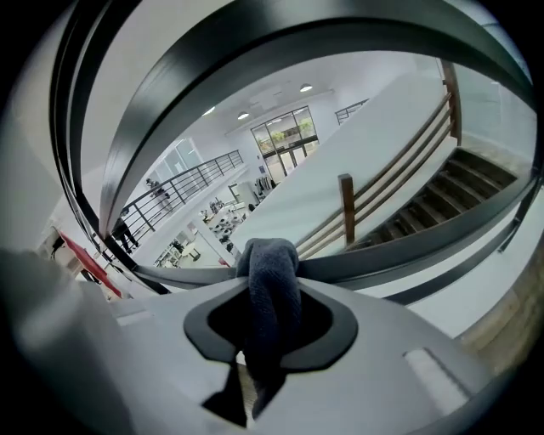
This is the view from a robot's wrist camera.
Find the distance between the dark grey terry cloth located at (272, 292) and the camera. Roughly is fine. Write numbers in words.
Eight centimetres
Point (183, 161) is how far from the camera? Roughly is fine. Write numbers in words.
Four hundred sixty-five centimetres
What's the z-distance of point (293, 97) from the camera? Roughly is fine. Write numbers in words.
Four hundred ninety-one centimetres
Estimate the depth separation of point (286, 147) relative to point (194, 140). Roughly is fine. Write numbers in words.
Two hundred eighty centimetres
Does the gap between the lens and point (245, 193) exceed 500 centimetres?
Yes
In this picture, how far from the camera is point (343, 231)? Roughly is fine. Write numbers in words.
One hundred eighty-five centimetres
